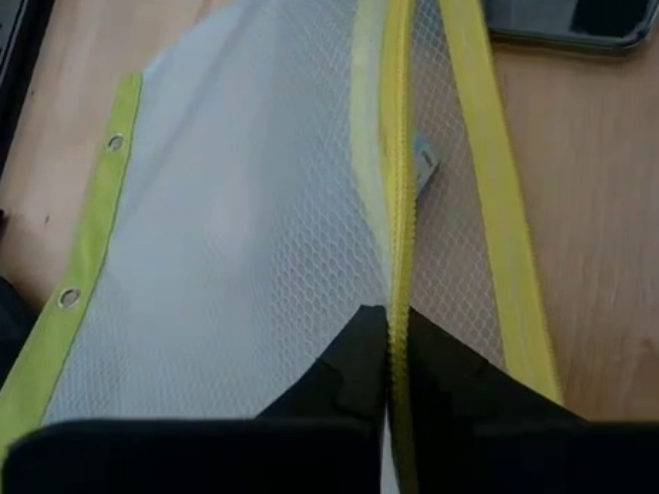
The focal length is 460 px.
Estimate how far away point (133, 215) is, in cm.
26.8
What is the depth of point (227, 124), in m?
0.24
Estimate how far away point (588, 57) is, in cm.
17.9
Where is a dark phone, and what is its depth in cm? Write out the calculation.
Pixel: (577, 16)
Opposite edges: (486, 18), (658, 18)
Span in the image = 658 - 486 = 172 px
Physical span ≈ 6.3 cm
Depth = focal length · physical span / span in the image = 460 · 6.3 / 172 = 16.8 cm
